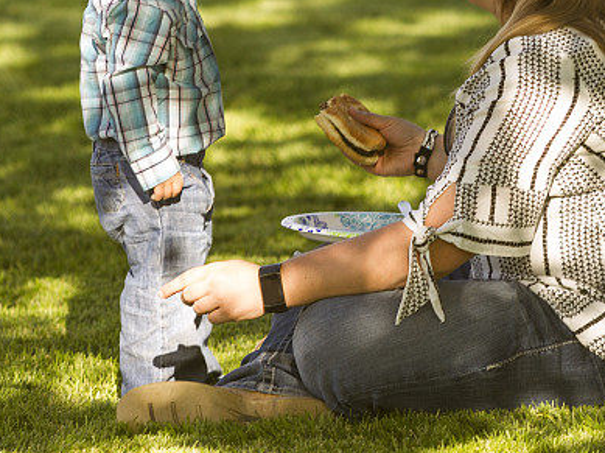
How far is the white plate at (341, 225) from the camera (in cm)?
768.0
